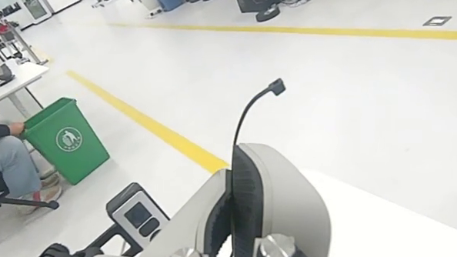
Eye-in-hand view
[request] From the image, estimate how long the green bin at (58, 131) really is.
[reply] Around 0.50 meters.
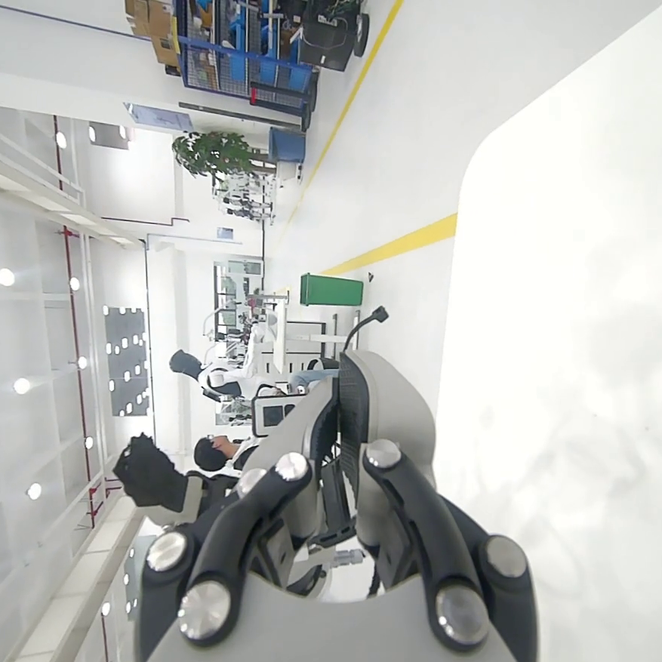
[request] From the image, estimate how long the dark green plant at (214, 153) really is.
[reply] Around 1.13 meters.
